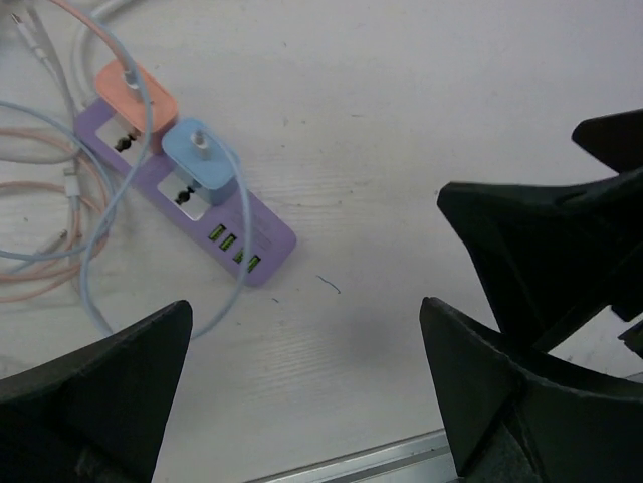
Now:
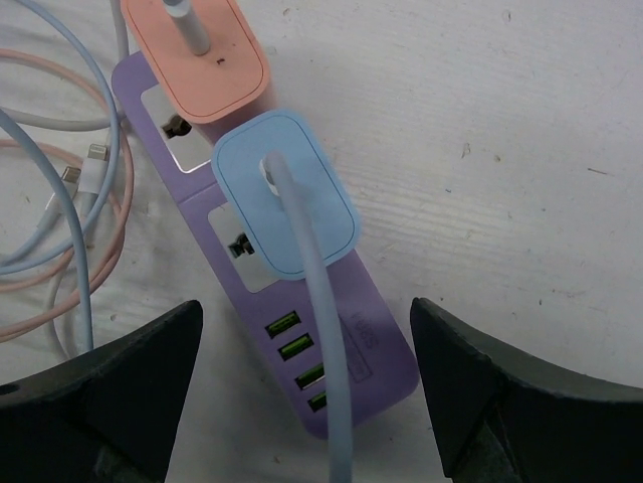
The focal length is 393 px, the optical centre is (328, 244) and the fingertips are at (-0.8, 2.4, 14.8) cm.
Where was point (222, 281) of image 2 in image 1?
[175, 222]
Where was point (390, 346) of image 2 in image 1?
[276, 226]
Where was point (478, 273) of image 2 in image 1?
[313, 185]
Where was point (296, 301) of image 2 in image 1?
[220, 218]
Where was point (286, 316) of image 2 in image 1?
[217, 228]
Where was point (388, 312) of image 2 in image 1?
[269, 210]
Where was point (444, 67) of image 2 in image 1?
[260, 80]
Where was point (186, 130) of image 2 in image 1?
[128, 145]
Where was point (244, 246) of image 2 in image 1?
[181, 199]
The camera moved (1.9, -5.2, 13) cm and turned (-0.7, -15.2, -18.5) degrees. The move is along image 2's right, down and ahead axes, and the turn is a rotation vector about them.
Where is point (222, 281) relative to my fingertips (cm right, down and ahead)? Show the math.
In image 1: (175, 222)
Lens distortion: small
With the camera's turn undone = (175, 222) rotated by (0.7, 15.2, 18.5) degrees = (299, 190)
Parallax in y = 190 - 281 = -91 px
Pixels from centre = 190 - 244 = -54 px
Depth = (focal length × move down - pixels from centre × move ahead) / parallax = (393 × (-5.2) - (-54) × 13) / (-91) = (-2043.6 - (-702)) / (-91) = -1341.6 / (-91) = 14.7 cm
Right of the camera = (x - centre x) × depth / focal length = (222 - 328) × 14.7 / 393 = -4.0 cm
Down from the camera = (y - centre y) × depth / focal length = (281 - 244) × 14.7 / 393 = 1.4 cm
From the fingertips = (right, down, depth) - fingertips = (-4.0, 1.4, 14.7) - (-0.8, 2.4, 14.8) = (-3.2, -1.0, -0.1) cm
If I closed now, would that point be between the fingertips? maybe
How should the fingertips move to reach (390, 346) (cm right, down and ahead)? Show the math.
In image 1: (276, 226)
Lens distortion: small
With the camera's turn undone = (276, 226) rotated by (0.7, 15.2, 18.5) degrees = (388, 222)
Parallax in y = 222 - 346 = -124 px
Pixels from centre = 222 - 244 = -22 px
Depth = (focal length × move down - pixels from centre × move ahead) / parallax = (393 × (-5.2) - (-22) × 13) / (-124) = (-2043.6 - (-286)) / (-124) = -1757.6 / (-124) = 14.2 cm
Right of the camera = (x - centre x) × depth / focal length = (390 - 328) × 14.2 / 393 = 2.2 cm
Down from the camera = (y - centre y) × depth / focal length = (346 - 244) × 14.2 / 393 = 3.7 cm
From the fingertips = (right, down, depth) - fingertips = (2.2, 3.7, 14.2) - (-0.8, 2.4, 14.8) = (3.0, 1.3, -0.6) cm
If I closed now, would that point be between the fingertips? maybe
